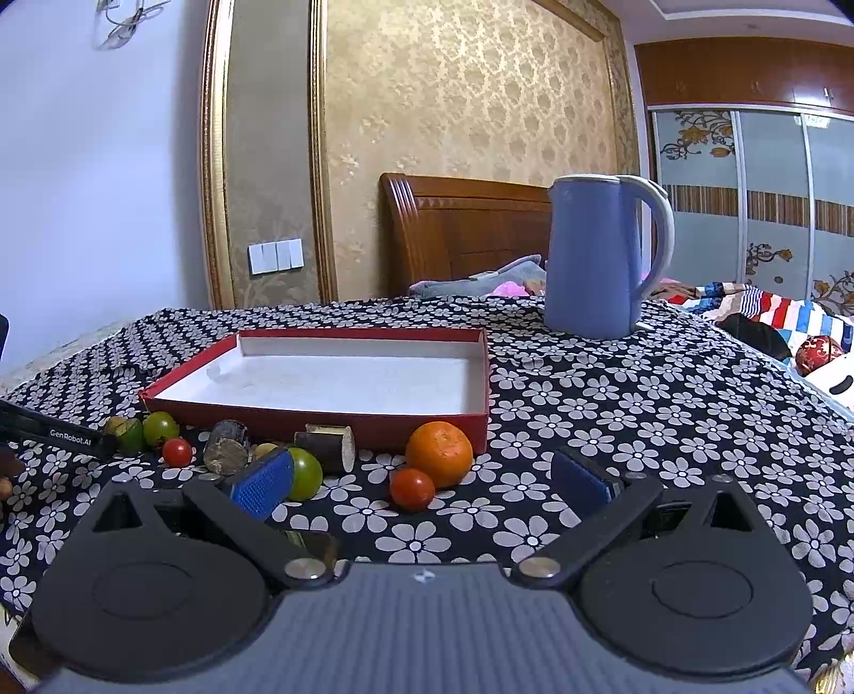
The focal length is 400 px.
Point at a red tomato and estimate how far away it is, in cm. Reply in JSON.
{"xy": [413, 490], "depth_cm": 21.7}
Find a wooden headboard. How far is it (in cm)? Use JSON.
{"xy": [446, 227], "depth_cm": 144.4}
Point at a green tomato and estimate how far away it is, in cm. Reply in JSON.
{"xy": [307, 468], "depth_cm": 23.1}
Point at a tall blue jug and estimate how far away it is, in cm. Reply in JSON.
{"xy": [594, 288], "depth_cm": 50.6}
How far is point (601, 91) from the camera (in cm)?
208.2
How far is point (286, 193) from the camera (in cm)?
110.9
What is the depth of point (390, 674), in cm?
3.6
